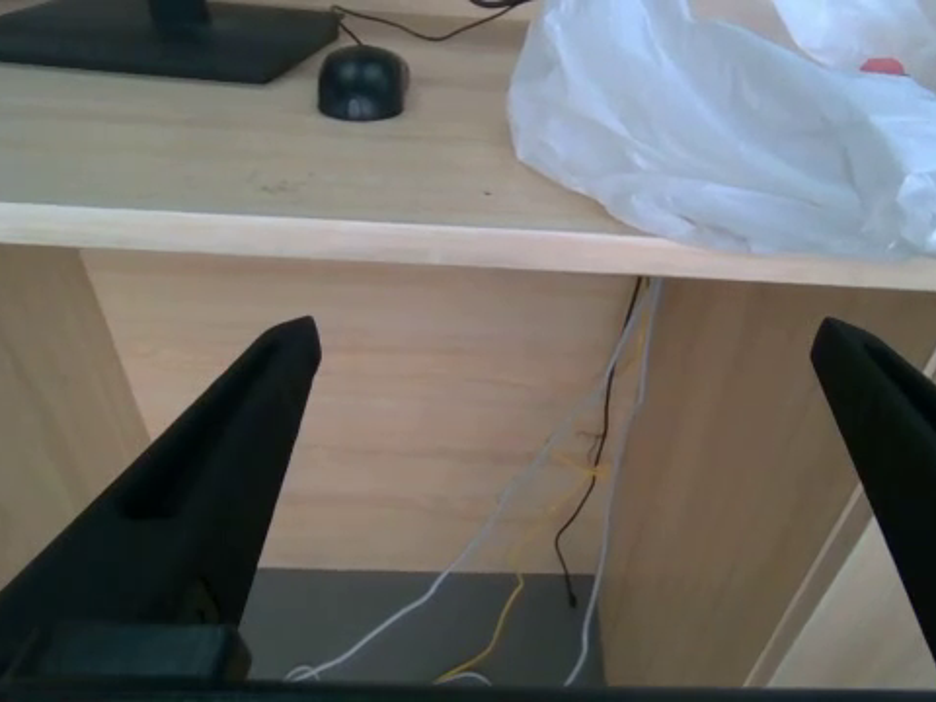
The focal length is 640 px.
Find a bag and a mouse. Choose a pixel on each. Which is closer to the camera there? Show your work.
Bag: at (734, 127), depth ≈ 23.5 cm
Mouse: at (361, 88), depth ≈ 36.2 cm
Comparison: 23.5 < 36.2
Closer to the camera: bag
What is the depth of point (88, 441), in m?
0.803
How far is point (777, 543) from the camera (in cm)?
49.3
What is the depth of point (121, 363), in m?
0.860
